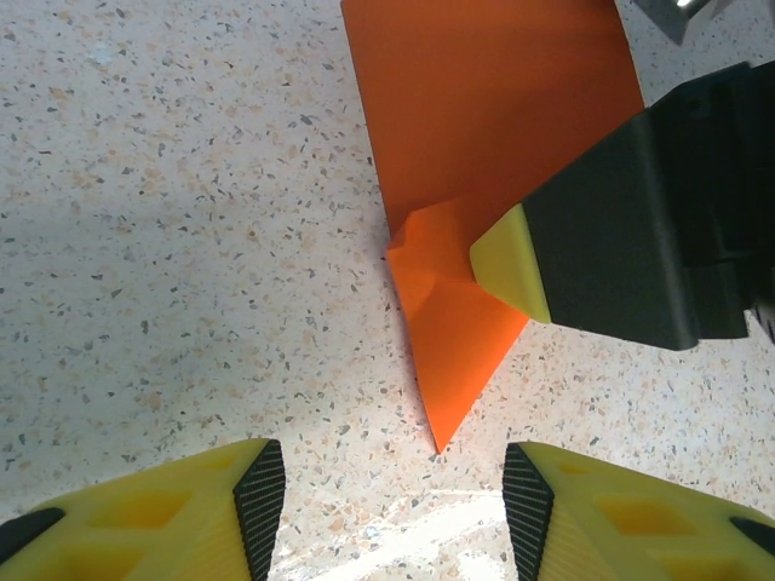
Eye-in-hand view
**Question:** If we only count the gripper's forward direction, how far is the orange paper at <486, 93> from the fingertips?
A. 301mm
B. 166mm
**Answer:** B.

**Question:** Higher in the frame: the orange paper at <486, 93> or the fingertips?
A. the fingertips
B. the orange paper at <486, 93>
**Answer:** B.

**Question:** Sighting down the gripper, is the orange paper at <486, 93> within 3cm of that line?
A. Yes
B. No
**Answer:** B.

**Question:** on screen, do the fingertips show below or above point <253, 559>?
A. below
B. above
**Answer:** B.

